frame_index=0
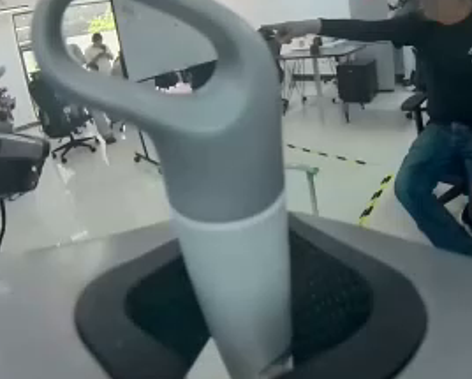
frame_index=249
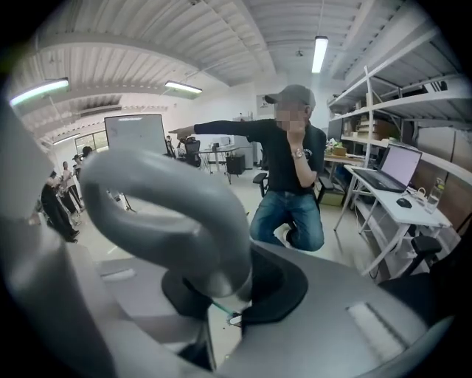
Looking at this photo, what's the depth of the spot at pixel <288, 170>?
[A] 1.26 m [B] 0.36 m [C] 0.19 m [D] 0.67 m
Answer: [D] 0.67 m
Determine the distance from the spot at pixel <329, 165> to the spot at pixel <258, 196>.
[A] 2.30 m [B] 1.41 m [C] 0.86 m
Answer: [A] 2.30 m
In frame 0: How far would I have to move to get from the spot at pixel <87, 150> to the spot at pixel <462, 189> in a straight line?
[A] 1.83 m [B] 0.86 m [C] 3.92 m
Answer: [C] 3.92 m
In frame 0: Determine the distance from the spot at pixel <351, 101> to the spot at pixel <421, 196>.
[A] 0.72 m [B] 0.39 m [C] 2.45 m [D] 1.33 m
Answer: [C] 2.45 m
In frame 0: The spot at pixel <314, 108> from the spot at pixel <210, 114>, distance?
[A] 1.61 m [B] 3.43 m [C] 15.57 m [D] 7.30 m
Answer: [B] 3.43 m
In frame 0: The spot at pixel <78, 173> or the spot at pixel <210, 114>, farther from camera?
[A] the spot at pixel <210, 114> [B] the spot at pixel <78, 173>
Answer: [B] the spot at pixel <78, 173>
